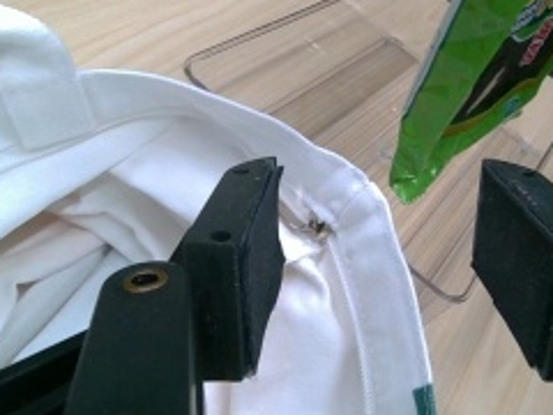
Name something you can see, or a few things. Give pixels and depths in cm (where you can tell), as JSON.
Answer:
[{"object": "clear plastic container", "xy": [319, 51]}, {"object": "green packet", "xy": [503, 38], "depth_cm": 13.8}]

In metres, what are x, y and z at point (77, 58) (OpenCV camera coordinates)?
(-0.117, -0.088, 0.313)

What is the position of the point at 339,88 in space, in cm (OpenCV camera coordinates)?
(4.8, -8.8, 36.8)

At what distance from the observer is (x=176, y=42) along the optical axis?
347 mm

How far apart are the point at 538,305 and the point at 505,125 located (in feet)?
1.179

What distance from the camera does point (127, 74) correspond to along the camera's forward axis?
16.7 cm

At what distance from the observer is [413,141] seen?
16.3cm

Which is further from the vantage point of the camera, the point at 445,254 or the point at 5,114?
the point at 445,254

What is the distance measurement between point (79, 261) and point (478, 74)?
17.5cm

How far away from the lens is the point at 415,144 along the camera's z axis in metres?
0.163

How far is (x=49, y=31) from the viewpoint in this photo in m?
0.154

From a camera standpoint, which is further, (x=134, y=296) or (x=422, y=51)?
(x=422, y=51)

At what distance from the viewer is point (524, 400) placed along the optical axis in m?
0.261

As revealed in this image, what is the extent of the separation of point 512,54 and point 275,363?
137 millimetres

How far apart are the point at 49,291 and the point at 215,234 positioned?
155mm

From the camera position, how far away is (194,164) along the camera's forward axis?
0.202m

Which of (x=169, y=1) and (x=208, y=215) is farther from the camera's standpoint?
(x=169, y=1)

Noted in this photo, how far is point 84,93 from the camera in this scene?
0.171 metres
